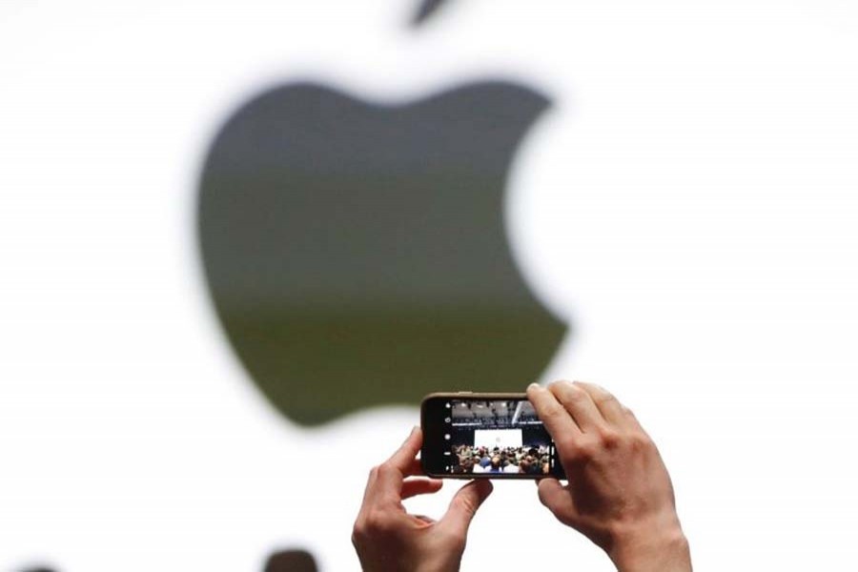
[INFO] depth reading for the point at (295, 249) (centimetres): 161
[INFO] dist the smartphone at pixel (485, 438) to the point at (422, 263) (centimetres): 27
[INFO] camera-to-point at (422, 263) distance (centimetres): 161
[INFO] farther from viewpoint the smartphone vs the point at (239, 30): point at (239, 30)
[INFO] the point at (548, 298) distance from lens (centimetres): 159
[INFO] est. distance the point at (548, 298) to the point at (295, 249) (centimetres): 28
